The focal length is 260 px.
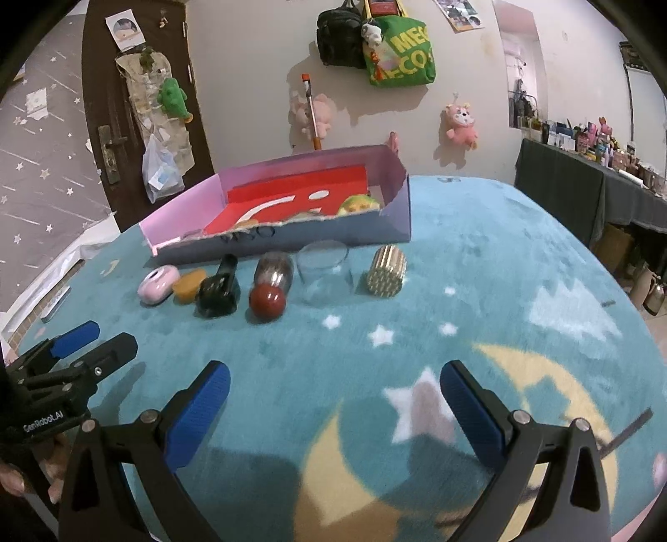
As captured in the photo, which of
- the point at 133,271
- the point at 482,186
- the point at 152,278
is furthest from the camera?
the point at 482,186

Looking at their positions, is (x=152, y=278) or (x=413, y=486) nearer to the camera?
(x=413, y=486)

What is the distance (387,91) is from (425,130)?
281mm

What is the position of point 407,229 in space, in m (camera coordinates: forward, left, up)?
(0.226, -0.068, 0.056)

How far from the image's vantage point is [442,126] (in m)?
1.04

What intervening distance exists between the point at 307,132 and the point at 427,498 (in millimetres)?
1332

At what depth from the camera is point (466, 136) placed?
974 mm

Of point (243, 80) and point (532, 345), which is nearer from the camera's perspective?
point (532, 345)

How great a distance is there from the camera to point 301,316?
0.582 feet

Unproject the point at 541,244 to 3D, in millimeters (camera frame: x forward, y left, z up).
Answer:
(202, -220, 48)

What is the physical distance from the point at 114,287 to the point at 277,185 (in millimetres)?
318

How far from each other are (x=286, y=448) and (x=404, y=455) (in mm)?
56

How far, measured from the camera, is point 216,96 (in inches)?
40.68

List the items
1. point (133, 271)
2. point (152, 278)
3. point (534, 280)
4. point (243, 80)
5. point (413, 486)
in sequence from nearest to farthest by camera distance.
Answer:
point (413, 486) < point (534, 280) < point (152, 278) < point (133, 271) < point (243, 80)

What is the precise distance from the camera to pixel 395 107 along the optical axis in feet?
3.36

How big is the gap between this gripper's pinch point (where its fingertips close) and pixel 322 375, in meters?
0.01

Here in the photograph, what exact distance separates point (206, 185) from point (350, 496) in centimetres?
46.4

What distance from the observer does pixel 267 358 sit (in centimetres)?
15.1

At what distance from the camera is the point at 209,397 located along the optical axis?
89mm

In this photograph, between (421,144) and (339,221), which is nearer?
(339,221)

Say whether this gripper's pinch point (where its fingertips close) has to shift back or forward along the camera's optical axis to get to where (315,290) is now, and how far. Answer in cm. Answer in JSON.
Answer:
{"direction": "forward", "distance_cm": 5.5}

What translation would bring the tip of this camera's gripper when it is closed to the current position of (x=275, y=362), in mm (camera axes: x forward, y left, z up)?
(18, 37, -8)

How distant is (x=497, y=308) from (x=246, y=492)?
0.18 meters

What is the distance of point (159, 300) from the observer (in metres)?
0.21

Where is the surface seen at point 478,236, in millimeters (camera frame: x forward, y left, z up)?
(229, -149, 55)

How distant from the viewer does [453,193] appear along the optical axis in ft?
1.10

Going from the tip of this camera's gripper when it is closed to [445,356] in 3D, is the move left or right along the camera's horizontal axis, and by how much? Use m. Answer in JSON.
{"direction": "right", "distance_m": 0.062}
